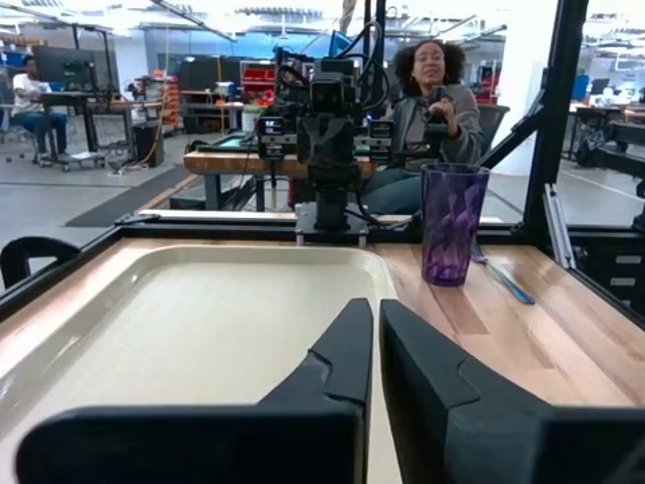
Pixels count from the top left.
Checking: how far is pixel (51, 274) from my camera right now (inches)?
22.6 inches
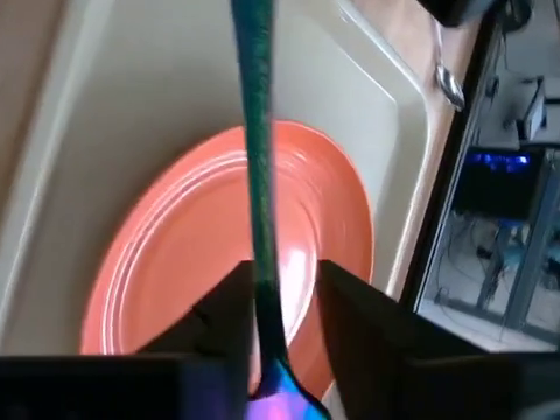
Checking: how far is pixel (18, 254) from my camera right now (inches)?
7.2 inches
